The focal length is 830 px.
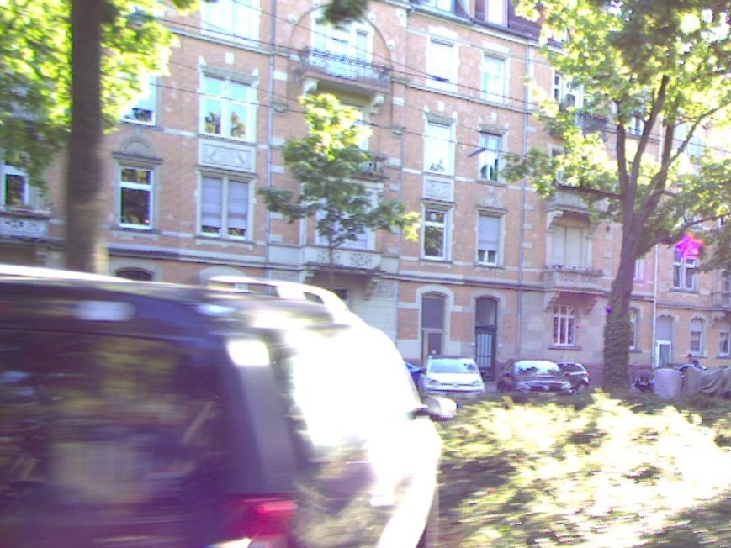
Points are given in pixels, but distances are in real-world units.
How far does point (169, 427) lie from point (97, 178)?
579cm

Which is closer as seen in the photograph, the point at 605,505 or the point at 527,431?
the point at 605,505

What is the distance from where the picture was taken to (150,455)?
2376mm

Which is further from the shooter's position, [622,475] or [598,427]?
[598,427]

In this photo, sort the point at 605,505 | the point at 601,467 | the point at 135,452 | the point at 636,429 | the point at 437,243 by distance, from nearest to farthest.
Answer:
the point at 135,452
the point at 605,505
the point at 601,467
the point at 636,429
the point at 437,243

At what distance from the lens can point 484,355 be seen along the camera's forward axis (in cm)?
3974

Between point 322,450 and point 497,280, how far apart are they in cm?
3771

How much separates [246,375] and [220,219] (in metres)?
33.2

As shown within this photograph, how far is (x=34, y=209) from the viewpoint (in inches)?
1224

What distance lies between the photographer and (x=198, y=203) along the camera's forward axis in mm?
34748

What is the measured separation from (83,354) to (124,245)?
32.0 meters

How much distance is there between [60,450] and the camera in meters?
2.44

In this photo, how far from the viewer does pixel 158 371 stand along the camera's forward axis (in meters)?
2.21

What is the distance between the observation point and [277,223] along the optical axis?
35.6m

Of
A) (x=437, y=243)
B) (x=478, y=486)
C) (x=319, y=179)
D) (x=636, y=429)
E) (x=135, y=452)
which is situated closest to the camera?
(x=135, y=452)

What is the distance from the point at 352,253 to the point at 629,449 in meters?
29.1

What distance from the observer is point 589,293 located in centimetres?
4147

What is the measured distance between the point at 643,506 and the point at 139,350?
3.51m

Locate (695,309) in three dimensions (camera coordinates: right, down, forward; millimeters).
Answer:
(18927, 1847, 45564)

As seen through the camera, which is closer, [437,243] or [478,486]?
[478,486]

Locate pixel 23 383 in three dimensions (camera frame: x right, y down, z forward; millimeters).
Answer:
(-833, 269, 2208)

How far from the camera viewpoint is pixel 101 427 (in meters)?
2.34

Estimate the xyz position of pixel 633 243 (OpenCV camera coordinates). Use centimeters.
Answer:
(841, -100, 2539)
